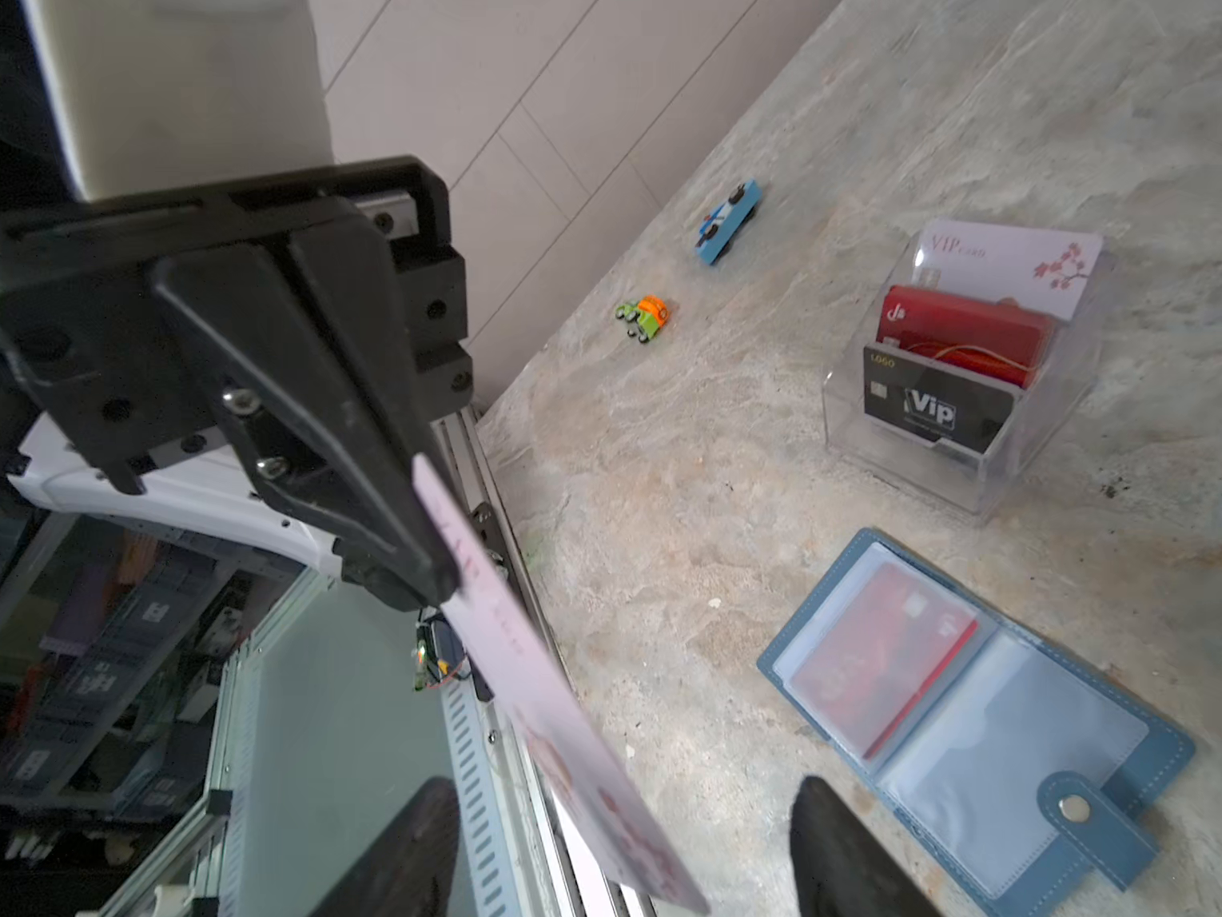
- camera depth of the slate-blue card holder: 25.2cm
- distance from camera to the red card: 28.8cm
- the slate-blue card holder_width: 10.5cm
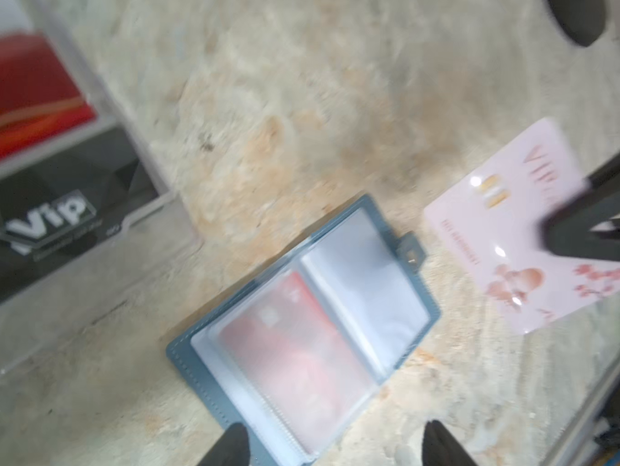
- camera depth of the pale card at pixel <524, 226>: 12.8cm
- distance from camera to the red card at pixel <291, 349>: 17.8cm
